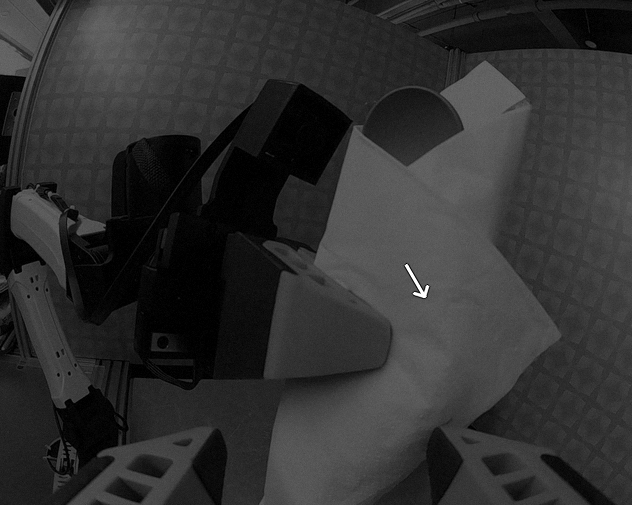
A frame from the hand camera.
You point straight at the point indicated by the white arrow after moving 27 millimeters right and 37 millimeters up.
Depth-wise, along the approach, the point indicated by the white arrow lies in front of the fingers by 20 millimeters.
